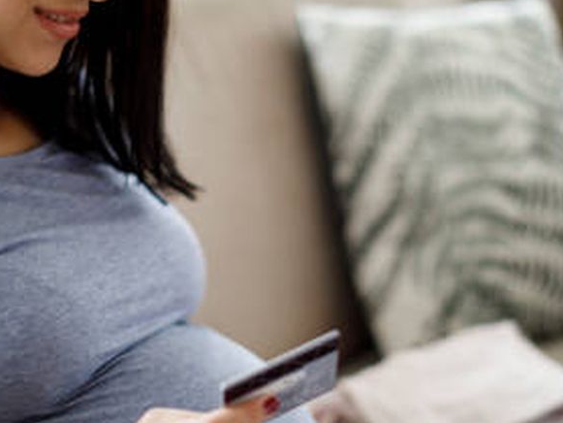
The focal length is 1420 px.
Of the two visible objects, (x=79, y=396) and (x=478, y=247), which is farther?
(x=478, y=247)

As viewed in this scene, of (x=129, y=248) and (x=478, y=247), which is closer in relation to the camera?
(x=129, y=248)

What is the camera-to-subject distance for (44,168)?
1.25 meters

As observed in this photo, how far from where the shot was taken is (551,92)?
6.65ft

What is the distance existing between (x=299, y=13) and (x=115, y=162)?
2.12ft

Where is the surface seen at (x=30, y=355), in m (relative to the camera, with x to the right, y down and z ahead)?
(-0.19, 0.11, 1.09)

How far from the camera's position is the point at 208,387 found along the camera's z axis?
1.22m

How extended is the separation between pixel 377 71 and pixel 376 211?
0.61 ft

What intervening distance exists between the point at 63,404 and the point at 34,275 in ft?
0.36

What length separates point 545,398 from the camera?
164 centimetres

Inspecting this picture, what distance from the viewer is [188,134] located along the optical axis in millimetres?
1740

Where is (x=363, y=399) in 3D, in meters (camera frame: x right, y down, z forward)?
(0.09, 0.22, 1.63)

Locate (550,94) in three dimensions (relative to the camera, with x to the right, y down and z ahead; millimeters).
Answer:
(380, -165, 2026)

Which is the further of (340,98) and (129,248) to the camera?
(340,98)

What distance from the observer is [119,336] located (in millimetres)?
1181

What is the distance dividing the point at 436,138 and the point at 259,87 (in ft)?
0.83

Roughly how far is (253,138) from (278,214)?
106 millimetres

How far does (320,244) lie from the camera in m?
1.91

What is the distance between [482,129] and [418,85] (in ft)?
0.36

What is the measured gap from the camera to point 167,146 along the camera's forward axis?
58.8 inches

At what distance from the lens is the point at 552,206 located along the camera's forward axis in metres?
1.95
